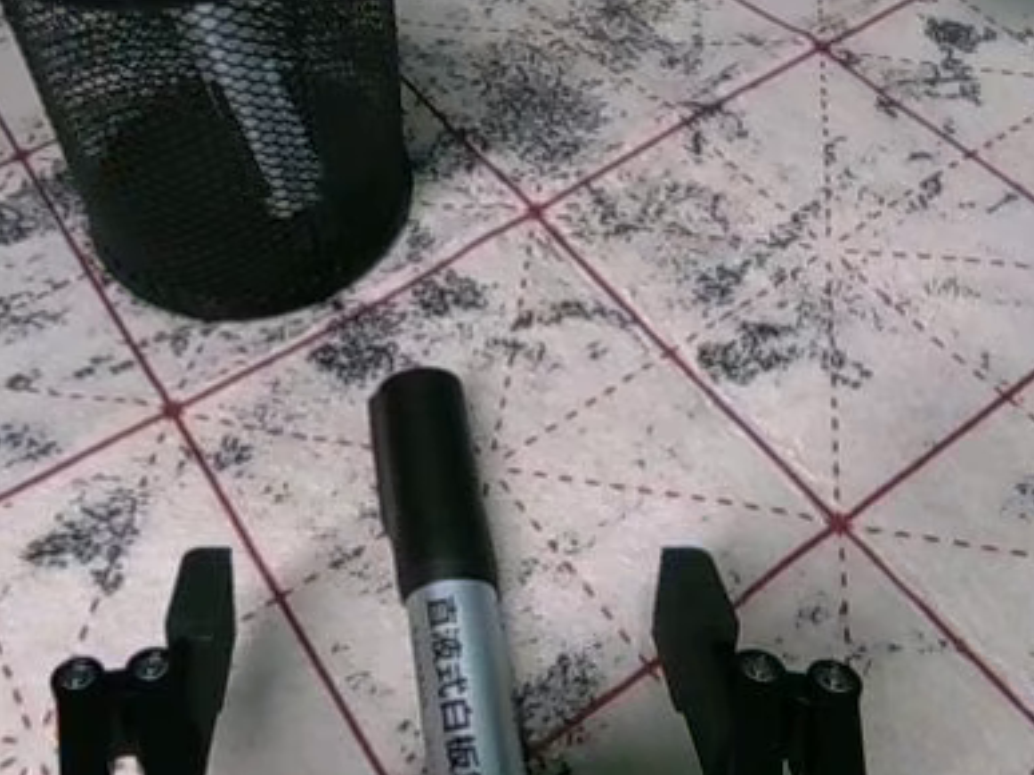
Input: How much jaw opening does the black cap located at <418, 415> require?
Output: About 1.9 cm.
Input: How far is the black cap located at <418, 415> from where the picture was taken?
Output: About 21.0 cm.
